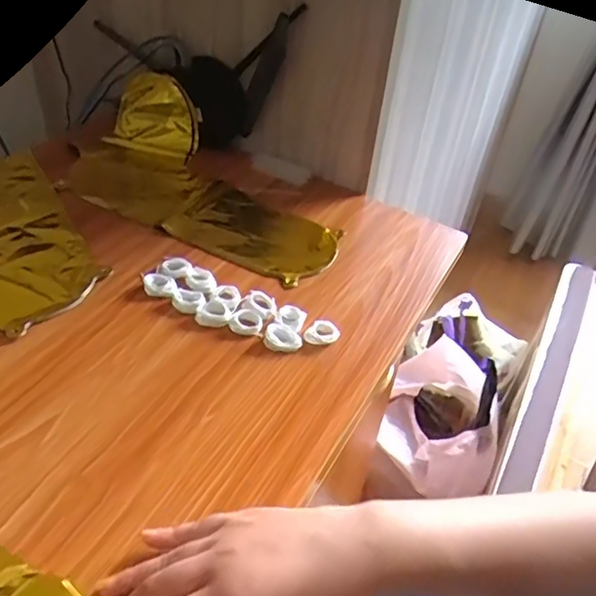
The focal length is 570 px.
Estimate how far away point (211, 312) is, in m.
0.538
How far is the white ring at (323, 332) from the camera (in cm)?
53.6
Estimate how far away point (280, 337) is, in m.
0.523
